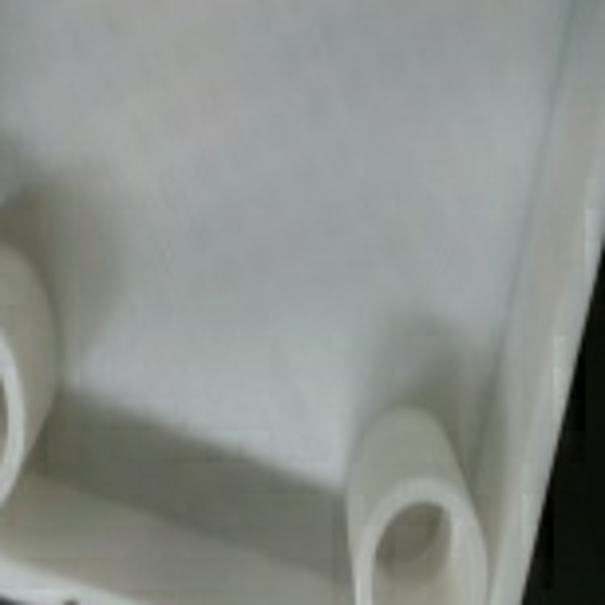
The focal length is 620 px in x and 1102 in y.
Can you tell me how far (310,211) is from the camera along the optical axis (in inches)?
6.48

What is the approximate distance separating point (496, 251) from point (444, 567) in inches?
1.97

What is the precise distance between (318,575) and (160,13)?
0.318 ft

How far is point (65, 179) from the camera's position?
0.161 meters

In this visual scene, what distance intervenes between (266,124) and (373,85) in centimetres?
2.8

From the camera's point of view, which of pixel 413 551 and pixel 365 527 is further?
pixel 413 551

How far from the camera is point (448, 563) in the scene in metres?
0.166

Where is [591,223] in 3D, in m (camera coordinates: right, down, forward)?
(0.068, -0.010, 0.148)

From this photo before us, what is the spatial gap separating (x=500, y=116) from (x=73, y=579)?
12.5cm

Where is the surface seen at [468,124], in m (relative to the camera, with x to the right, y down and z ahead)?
(0.043, -0.026, 0.162)

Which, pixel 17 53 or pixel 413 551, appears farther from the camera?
pixel 413 551

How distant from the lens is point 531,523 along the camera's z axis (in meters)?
0.157

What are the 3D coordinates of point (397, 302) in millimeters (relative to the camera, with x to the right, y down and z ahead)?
(26, 0, 169)

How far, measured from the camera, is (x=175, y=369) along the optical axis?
0.559 feet

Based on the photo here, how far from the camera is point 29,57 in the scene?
15.6cm

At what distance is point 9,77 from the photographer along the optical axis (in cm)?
15.6

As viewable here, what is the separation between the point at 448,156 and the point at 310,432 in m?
0.056

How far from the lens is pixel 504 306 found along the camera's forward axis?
170 mm

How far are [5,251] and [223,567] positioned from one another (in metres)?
0.072

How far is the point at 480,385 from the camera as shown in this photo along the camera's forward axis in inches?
6.83
